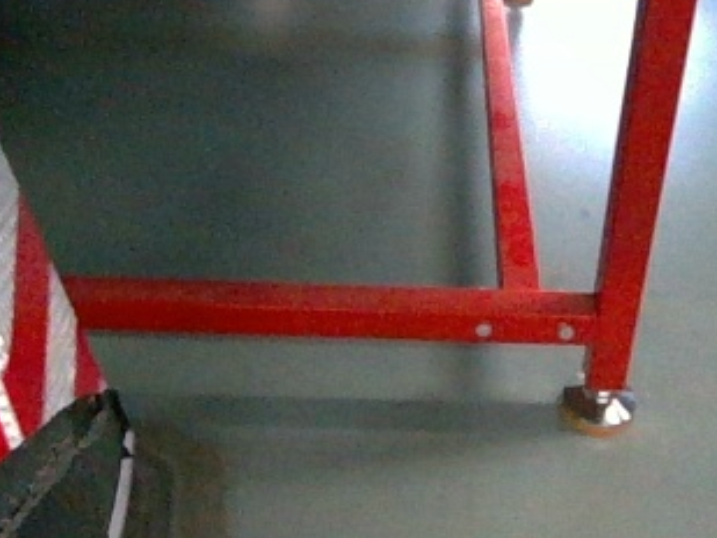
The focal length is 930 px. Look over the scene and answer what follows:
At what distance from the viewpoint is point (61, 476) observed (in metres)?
0.09

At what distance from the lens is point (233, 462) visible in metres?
0.96

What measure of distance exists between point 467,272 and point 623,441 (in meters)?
0.33

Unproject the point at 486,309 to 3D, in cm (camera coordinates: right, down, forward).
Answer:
(12.6, 3.9, 91.4)

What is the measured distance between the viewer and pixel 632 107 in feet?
2.52

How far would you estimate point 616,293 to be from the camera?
88.5 centimetres

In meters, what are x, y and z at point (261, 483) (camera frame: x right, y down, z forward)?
(-0.094, 0.209, 0.937)

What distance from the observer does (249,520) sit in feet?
2.95

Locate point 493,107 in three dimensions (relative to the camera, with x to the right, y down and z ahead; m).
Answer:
(0.188, -0.226, 1.284)

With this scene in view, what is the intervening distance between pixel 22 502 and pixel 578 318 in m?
0.86

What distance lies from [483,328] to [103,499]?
83.4 cm

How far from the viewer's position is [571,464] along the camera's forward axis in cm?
94.2

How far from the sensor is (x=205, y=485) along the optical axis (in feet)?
2.96

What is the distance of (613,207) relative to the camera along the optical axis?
0.84m

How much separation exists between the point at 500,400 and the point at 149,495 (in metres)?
0.38

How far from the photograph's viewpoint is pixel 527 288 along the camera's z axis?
0.95m
